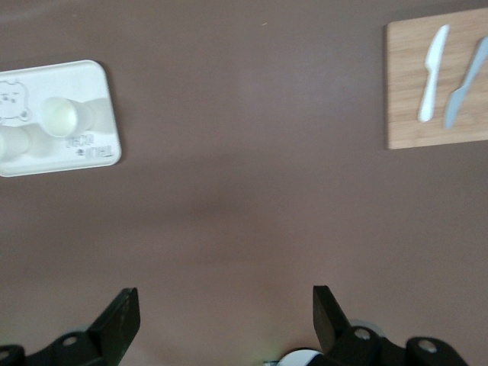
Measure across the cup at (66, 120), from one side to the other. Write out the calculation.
Actual span ≈ 7.3 cm
Opposite edges: (65, 136), (69, 100)
Span in the image = sqrt((69 - 65)^2 + (136 - 100)^2) = 36 px
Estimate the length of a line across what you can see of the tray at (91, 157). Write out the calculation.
Actual span ≈ 22.6 cm
Opposite edges: (49, 65), (61, 171)
Span in the image = sqrt((61 - 49)^2 + (171 - 65)^2) = 107 px
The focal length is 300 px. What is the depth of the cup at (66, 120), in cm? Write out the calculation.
Depth = focal length * actual span / span in the image = 300 * 7.3 / 36 = 60.8 cm
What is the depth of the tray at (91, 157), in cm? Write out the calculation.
Depth = focal length * actual span / span in the image = 300 * 22.6 / 107 = 63.4 cm
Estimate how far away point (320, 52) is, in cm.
57.6
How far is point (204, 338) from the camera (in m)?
0.74
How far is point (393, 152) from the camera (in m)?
0.61
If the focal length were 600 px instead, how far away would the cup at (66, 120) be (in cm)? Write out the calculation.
Depth = focal length * actual span / span in the image = 600 * 7.3 / 36 = 121.7 cm
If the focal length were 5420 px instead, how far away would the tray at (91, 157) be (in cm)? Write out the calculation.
Depth = focal length * actual span / span in the image = 5420 * 22.6 / 107 = 1144.8 cm
